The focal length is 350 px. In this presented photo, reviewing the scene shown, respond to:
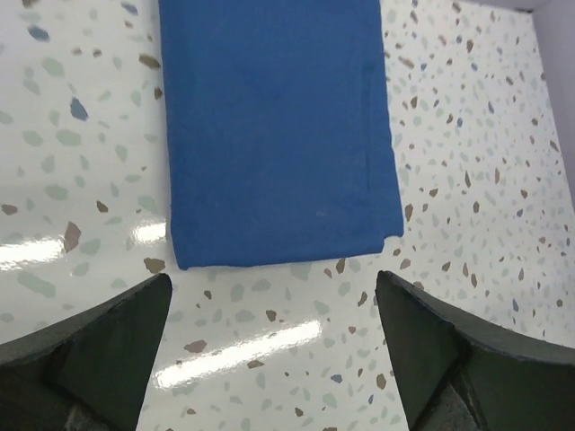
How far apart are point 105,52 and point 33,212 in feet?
0.534

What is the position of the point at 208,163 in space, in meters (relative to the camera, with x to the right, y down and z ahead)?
(-0.076, -0.049, 0.315)

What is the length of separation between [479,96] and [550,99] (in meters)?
0.229

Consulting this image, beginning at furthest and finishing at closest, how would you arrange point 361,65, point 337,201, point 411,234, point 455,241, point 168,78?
point 455,241 → point 411,234 → point 361,65 → point 337,201 → point 168,78

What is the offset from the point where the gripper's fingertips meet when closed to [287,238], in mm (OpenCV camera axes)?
(2, -5, 188)

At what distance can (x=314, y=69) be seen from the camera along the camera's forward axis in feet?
1.211

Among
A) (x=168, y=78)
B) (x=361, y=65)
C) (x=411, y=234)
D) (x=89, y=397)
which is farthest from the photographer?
(x=411, y=234)

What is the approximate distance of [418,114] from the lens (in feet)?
1.663

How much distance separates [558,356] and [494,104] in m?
0.645

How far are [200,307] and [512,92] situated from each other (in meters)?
0.638

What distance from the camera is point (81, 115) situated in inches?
12.38

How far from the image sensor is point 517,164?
0.601 metres

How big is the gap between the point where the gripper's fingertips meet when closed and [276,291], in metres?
0.238

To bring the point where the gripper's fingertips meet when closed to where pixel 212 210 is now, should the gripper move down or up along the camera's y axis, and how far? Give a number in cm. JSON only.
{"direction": "up", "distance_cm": 3.1}

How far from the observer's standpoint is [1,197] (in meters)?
0.282

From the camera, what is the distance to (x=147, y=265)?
322 mm

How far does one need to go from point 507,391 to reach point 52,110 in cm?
37.1

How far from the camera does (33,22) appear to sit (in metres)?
0.307

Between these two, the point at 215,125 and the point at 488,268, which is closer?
the point at 215,125

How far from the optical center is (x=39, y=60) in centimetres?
30.6

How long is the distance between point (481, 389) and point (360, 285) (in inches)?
14.38

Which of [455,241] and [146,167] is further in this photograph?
[455,241]

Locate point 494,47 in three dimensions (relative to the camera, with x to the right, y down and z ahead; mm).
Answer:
(356, -303, 612)

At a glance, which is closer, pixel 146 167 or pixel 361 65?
pixel 146 167

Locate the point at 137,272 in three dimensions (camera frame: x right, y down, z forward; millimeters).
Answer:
(-142, 50, 319)

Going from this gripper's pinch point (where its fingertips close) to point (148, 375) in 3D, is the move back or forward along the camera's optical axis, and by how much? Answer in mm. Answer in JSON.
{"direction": "back", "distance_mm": 24}

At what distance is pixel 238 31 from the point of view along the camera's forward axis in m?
0.335
